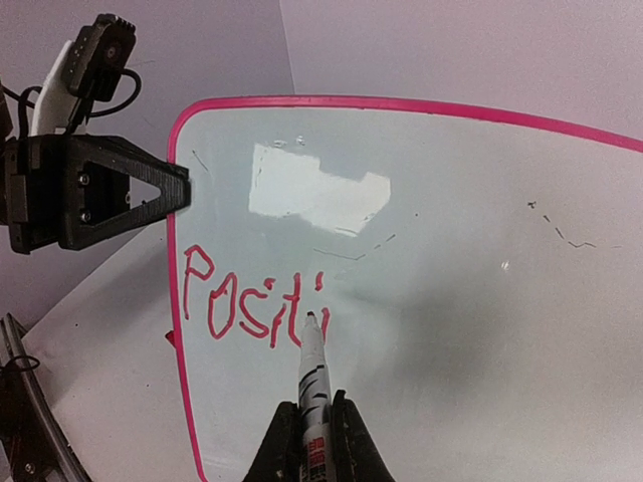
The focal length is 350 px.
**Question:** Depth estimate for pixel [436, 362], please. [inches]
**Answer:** Roughly 6.4 in.

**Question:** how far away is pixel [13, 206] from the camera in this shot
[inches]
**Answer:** Roughly 5.6 in.

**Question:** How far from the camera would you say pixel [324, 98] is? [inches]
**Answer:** Roughly 6.0 in.

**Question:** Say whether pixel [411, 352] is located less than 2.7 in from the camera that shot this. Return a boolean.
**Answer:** False

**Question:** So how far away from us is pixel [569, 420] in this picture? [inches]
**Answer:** Roughly 5.7 in.

